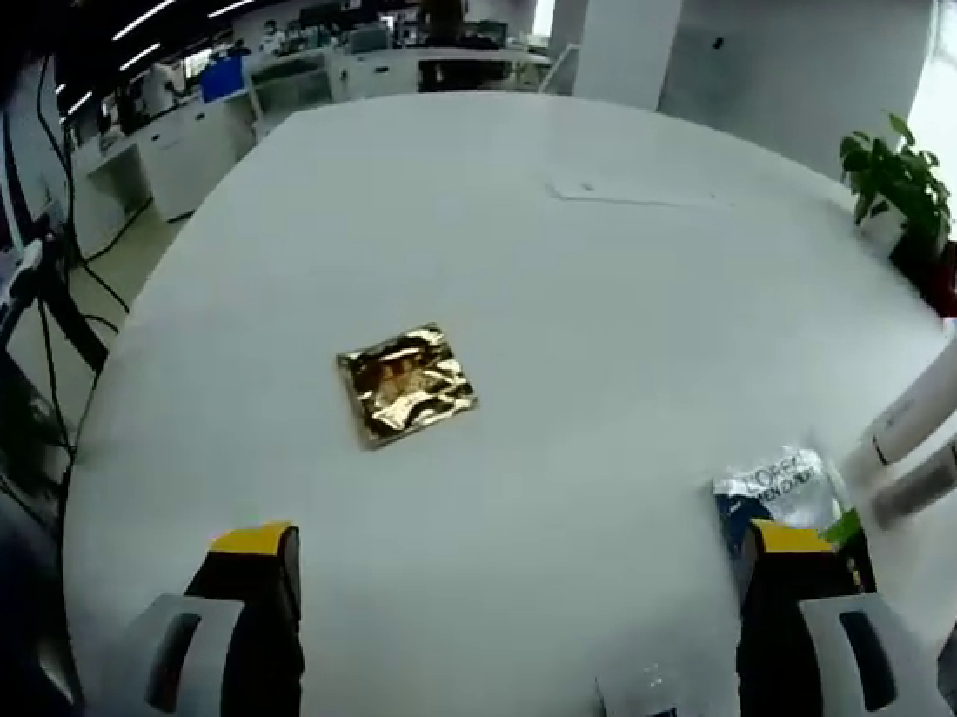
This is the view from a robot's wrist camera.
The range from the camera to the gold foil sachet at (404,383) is 7 in.
